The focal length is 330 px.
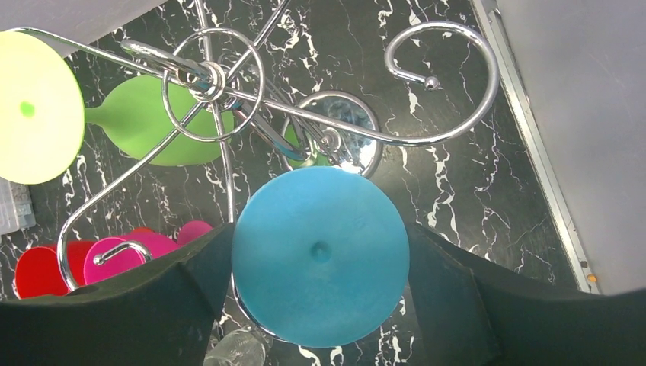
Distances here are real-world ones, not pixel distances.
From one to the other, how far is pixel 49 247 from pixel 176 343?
421mm

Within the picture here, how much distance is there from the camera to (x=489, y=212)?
1.428 ft

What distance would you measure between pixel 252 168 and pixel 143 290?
43.8cm

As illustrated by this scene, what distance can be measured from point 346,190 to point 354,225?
0.048 feet

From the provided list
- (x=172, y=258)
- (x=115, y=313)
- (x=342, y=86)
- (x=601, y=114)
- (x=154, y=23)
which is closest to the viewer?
(x=115, y=313)

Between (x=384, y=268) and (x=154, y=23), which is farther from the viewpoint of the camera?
(x=154, y=23)

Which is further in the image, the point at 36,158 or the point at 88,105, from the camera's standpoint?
the point at 88,105

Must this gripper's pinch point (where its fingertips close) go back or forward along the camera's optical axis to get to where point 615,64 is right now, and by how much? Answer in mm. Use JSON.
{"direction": "forward", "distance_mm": 119}

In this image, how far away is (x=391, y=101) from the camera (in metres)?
0.456

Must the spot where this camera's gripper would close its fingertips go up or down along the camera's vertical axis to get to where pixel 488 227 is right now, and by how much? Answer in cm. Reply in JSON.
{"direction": "down", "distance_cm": 3.6}

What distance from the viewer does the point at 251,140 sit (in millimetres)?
503

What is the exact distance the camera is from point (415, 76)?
13.1 cm

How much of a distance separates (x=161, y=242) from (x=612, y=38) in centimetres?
49.2

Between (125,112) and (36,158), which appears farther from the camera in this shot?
(125,112)

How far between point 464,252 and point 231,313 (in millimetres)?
495

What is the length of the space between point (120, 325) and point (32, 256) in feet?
1.538

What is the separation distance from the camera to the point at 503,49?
0.439m

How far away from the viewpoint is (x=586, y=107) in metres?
0.327

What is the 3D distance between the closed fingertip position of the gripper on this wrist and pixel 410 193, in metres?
0.330

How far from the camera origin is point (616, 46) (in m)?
0.261

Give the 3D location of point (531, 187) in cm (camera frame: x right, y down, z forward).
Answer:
(26.8, 0.1, 42.3)

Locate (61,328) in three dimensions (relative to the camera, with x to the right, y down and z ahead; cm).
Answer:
(-4.0, 2.2, 5.0)

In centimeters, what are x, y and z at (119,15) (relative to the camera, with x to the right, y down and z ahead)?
(-32.8, -27.5, 52.7)

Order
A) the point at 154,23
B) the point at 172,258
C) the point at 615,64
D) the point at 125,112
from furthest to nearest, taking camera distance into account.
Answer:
the point at 154,23
the point at 615,64
the point at 125,112
the point at 172,258

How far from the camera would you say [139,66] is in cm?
17.2

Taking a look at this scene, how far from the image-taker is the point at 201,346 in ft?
0.342

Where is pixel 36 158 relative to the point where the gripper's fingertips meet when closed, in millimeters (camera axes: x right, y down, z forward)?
(-147, -33, 20)
